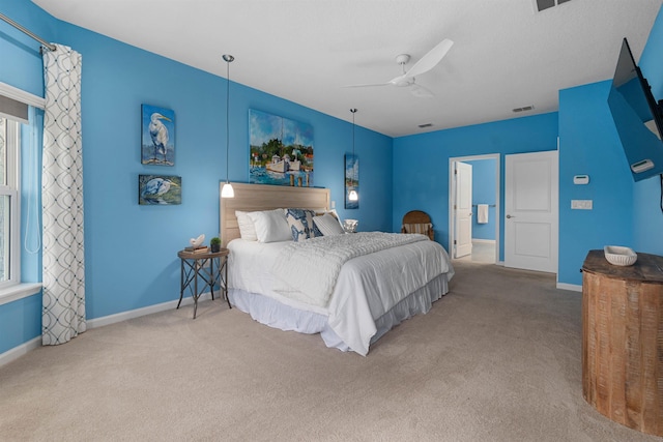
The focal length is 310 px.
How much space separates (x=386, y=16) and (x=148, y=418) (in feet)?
10.4

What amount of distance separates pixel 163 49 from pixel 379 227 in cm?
489

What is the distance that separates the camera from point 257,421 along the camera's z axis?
62.7 inches

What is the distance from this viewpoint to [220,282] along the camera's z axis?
3627 millimetres

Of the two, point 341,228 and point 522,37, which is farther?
point 341,228

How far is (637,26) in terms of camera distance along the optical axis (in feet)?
8.69

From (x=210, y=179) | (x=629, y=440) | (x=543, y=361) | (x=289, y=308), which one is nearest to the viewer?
(x=629, y=440)

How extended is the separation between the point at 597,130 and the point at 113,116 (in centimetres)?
546

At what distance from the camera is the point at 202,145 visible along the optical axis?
3537mm

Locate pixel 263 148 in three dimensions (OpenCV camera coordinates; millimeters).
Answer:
(-922, -985, 4156)

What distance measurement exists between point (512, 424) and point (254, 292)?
2312 mm

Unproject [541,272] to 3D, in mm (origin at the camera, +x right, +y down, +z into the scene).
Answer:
(3501, 865, 5105)

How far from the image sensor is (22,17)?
7.52 feet

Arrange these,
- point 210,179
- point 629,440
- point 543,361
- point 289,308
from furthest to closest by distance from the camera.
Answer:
point 210,179, point 289,308, point 543,361, point 629,440

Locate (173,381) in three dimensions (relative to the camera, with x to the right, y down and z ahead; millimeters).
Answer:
(-1008, 1025, 1952)

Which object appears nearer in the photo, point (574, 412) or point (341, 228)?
point (574, 412)

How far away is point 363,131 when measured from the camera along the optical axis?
20.1ft

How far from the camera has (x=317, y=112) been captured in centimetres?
506

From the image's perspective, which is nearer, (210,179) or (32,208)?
(32,208)

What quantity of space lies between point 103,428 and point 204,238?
7.06 feet

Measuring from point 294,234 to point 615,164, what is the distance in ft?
13.1

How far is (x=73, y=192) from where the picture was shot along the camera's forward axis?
8.23 feet

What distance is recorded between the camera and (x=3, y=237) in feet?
7.60
